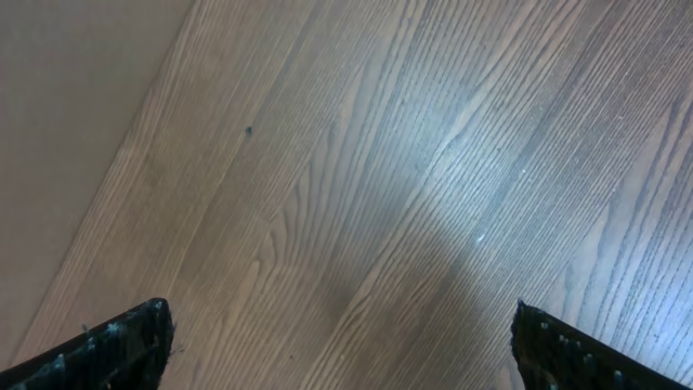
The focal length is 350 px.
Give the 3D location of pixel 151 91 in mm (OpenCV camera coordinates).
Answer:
(-269, -142, 477)

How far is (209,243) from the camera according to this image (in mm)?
440

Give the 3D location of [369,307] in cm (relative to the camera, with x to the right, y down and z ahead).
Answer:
(2.4, 12.1, 38.3)

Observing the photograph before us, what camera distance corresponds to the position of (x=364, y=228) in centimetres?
39.0

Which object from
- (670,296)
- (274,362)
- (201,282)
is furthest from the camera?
(201,282)

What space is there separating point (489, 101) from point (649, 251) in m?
0.202

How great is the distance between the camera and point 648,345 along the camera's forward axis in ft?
1.039

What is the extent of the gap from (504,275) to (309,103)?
0.284 metres

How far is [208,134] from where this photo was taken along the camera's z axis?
1.474 feet

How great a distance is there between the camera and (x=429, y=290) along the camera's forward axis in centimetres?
36.9

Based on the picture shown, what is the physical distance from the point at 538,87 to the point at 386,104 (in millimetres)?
155

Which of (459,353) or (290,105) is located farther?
(290,105)

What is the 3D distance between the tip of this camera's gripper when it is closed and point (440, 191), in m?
0.295

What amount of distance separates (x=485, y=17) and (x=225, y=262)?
40.5 centimetres

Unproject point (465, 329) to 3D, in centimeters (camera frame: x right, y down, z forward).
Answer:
(12.0, 13.7, 35.7)

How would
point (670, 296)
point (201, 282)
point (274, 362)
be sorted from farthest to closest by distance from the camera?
1. point (201, 282)
2. point (274, 362)
3. point (670, 296)

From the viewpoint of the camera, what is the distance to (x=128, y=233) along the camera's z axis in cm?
47.4

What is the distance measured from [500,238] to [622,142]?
0.471 ft

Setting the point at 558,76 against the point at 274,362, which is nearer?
the point at 558,76

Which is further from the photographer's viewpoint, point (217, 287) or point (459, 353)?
point (217, 287)

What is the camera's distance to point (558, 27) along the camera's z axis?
35.0cm

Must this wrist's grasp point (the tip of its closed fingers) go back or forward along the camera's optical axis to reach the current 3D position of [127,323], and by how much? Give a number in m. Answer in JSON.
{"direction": "back", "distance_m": 0.019}

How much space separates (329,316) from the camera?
394 millimetres

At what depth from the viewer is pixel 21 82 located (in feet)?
1.176

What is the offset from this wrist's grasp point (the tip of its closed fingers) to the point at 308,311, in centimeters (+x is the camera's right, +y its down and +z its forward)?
(-4.4, 9.8, 30.6)

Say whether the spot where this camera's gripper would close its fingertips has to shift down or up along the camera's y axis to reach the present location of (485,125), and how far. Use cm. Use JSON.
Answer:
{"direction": "up", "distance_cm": 10.6}

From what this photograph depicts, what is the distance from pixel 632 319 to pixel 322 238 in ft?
1.015
